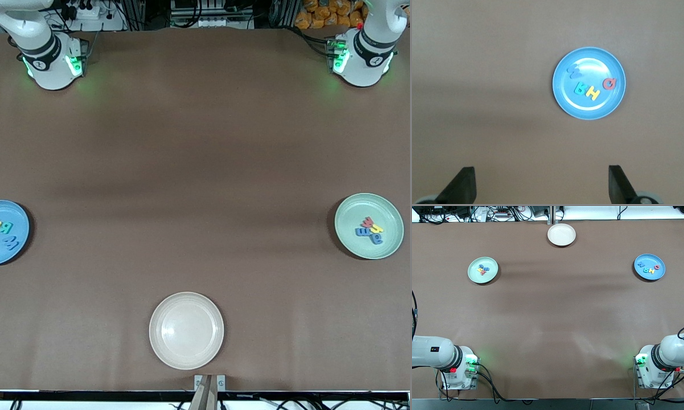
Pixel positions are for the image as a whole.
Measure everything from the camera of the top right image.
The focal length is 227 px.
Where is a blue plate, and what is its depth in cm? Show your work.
Position in the image: (603, 62)
Endpoints: (551, 83), (625, 83)
Size in the image = 625 - 551 = 74 px
Real size ~ 20.0 cm
Depth = focal length * real size / size in the image = 227 * 20.0 / 74 = 61.4 cm
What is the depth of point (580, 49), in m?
0.60
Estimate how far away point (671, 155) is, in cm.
65.9
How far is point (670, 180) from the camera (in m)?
0.67
